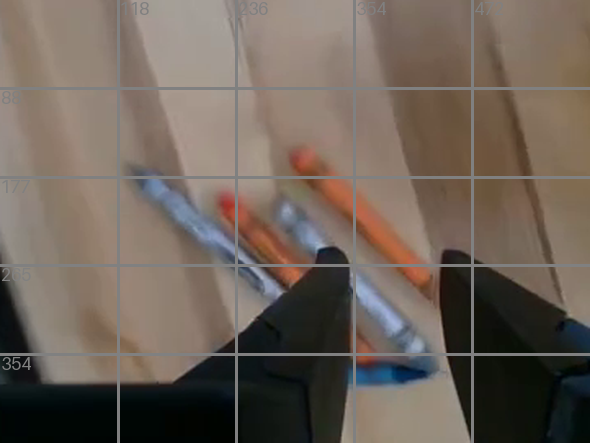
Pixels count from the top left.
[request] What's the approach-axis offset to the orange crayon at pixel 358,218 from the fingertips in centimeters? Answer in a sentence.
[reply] The forward distance from the fingertips along the gripper's pointing direction to the orange crayon at pixel 358,218 is 8.8 cm.
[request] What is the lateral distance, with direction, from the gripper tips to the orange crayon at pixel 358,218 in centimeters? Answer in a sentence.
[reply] The left/right displacement of the orange crayon at pixel 358,218 relative to the tool tip is 0.8 cm to the left.
